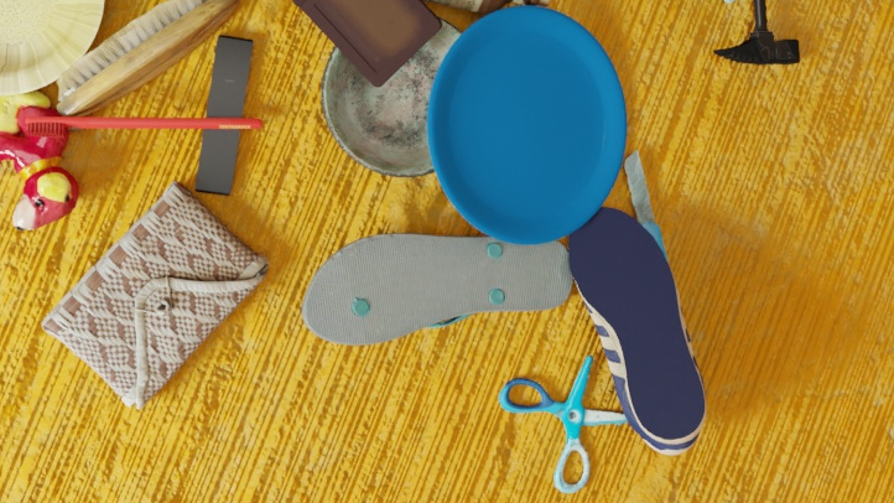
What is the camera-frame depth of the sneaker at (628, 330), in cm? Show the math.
Opposite edges: (599, 208), (690, 448)
Real span across the view ≈ 24.5 cm
Span in the image = √((690 - 599)² + (448 - 208)²) = 257 px
Focal length ≈ 1140 px
Depth = focal length × real span / span in the image = 1140 × 24.5 / 257 = 108.7 cm
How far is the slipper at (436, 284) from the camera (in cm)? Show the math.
Opposite edges: (302, 306), (568, 253)
Real span across the view ≈ 25.8 cm
Span in the image = √((568 - 302)² + (306 - 253)²) = 271 px
Depth = focal length × real span / span in the image = 1140 × 25.8 / 271 = 108.5 cm
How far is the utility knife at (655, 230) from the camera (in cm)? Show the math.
Opposite edges: (634, 150), (691, 350)
Real span across the view ≈ 20.4 cm
Span in the image = √((691 - 634)² + (350 - 150)²) = 208 px
Depth = focal length × real span / span in the image = 1140 × 20.4 / 208 = 111.8 cm
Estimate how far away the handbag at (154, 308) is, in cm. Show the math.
Opposite edges: (223, 225), (89, 366)
Real span across the view ≈ 18.1 cm
Span in the image = √((223 - 89)² + (366 - 225)²) = 195 px
Depth = focal length × real span / span in the image = 1140 × 18.1 / 195 = 105.8 cm
